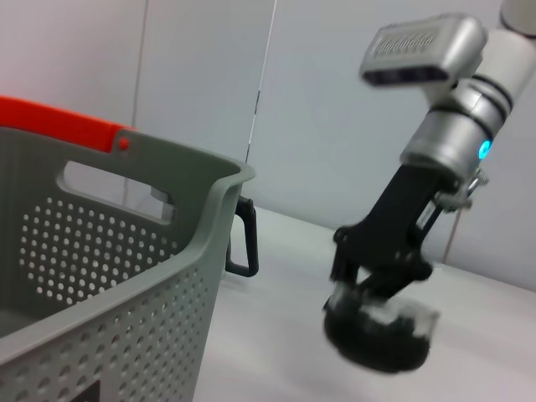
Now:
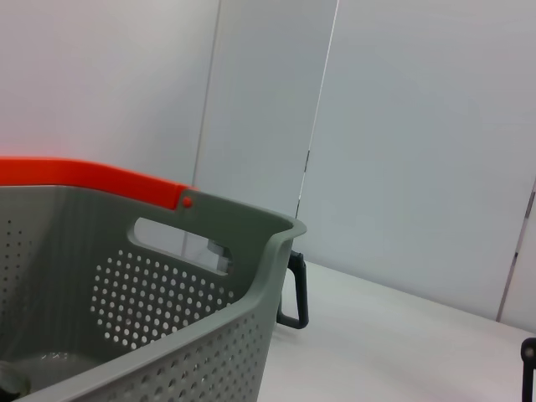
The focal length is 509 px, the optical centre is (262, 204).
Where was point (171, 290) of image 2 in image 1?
[108, 241]
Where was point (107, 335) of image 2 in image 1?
[40, 290]
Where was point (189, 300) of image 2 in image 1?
[129, 251]
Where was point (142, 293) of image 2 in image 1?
[76, 244]
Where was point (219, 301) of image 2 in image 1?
[162, 252]
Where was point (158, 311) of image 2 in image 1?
[95, 264]
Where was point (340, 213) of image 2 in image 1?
[291, 158]
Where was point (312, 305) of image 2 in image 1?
[263, 252]
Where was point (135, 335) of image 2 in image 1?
[70, 289]
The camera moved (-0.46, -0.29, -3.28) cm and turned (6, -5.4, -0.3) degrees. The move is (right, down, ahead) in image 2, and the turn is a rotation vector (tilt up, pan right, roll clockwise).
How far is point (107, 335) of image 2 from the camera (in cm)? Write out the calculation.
Match in image 1: (40, 290)
Lens distortion: small
With the camera's turn undone = (40, 290) rotated by (-6, 5.4, 0.3) degrees = (90, 341)
Shift in x = 90 - 107 = -17 px
Pixels from centre = 90 - 262 = -172 px
Depth = (focal length * move right - pixels from centre * move ahead) / shift = (509 * (-0.46) - (-172) * (-3.28)) / (-17) = (-234.14 - 564.16) / (-17) = -798.3 / (-17) = 47.0 cm
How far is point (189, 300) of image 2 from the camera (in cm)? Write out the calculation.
Match in image 1: (129, 251)
Lens distortion: small
With the camera's turn undone = (129, 251) rotated by (-6, 5.4, 0.3) degrees = (177, 303)
Shift in x = 177 - 189 = -12 px
Pixels from centre = 177 - 262 = -85 px
Depth = (focal length * move right - pixels from centre * move ahead) / shift = (509 * (-0.46) - (-85) * (-3.28)) / (-12) = (-234.14 - 278.8) / (-12) = -512.94 / (-12) = 42.7 cm
